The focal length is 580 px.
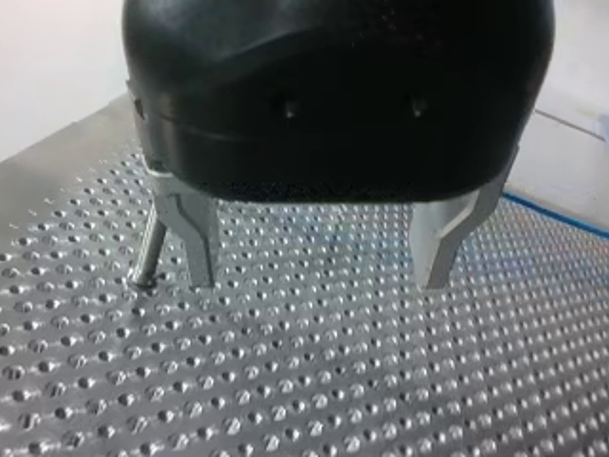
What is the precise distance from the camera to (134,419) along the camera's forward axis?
256 mm

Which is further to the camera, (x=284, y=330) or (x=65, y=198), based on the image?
(x=65, y=198)

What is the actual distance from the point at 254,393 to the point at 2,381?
4.69 inches

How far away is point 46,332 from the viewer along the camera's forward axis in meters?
0.281

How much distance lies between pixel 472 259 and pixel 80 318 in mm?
364

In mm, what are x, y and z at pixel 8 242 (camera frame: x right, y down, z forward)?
(-171, 8, 327)

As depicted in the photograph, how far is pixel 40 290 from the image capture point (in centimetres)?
30.8

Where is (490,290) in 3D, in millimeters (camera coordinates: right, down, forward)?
(158, 53, 501)

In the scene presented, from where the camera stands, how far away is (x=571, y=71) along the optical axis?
1239 millimetres

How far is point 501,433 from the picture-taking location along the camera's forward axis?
344 mm

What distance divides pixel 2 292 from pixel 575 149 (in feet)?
3.758

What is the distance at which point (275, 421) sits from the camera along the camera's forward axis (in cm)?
28.7

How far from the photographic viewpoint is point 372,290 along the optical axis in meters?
0.427

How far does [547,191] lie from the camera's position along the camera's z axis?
1229 mm

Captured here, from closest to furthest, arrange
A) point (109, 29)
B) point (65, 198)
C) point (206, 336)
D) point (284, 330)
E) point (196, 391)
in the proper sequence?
point (196, 391) → point (206, 336) → point (284, 330) → point (65, 198) → point (109, 29)

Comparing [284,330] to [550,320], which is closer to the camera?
[284,330]

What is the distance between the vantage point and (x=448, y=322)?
428 mm

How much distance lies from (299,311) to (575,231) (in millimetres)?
479

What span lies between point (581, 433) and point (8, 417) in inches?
13.11

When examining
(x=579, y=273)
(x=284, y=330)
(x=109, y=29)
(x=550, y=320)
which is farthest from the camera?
(x=109, y=29)

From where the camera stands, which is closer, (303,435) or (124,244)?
(303,435)

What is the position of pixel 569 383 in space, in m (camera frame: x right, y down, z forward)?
(0.188, 0.110, 0.419)

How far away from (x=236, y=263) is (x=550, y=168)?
990mm
